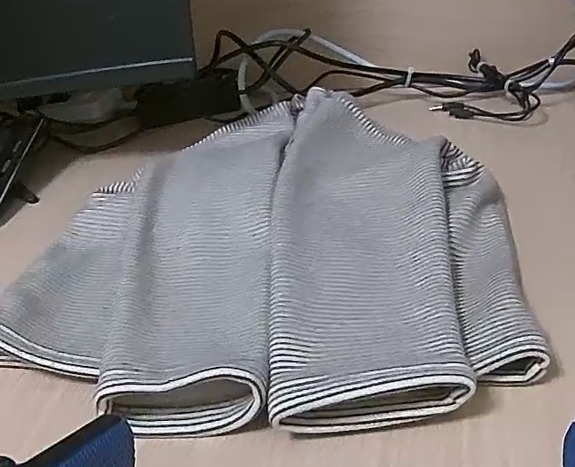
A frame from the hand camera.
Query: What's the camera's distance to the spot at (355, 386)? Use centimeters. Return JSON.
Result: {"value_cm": 24.9}
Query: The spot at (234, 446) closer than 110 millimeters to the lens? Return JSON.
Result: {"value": false}
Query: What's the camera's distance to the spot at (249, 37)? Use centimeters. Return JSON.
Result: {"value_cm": 66.7}
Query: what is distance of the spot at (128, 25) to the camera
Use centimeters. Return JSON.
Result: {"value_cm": 48.8}
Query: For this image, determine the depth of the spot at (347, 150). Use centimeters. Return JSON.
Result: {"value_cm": 46.4}
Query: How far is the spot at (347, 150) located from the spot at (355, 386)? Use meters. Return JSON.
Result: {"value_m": 0.245}
